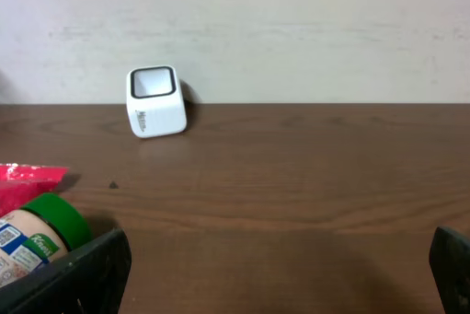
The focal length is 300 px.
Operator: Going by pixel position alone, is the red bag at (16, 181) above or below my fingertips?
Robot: above
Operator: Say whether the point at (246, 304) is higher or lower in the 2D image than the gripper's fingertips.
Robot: lower
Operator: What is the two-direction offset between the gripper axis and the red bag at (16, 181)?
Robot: 11.8 in left, 4.2 in down
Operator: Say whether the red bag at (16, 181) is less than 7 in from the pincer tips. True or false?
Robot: false
